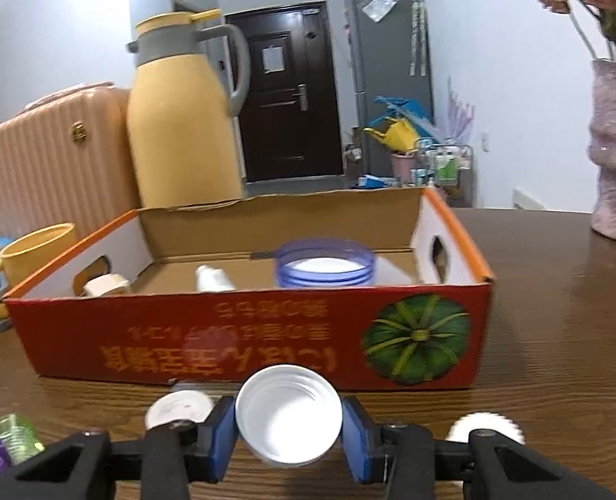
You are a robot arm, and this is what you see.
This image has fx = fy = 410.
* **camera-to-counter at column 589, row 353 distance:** 0.235 m
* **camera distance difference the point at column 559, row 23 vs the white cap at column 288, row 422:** 0.719 m
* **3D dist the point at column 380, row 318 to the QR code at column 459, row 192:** QR code not visible
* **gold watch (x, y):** not found
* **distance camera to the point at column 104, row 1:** 2.243 m
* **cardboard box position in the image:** column 266, row 348
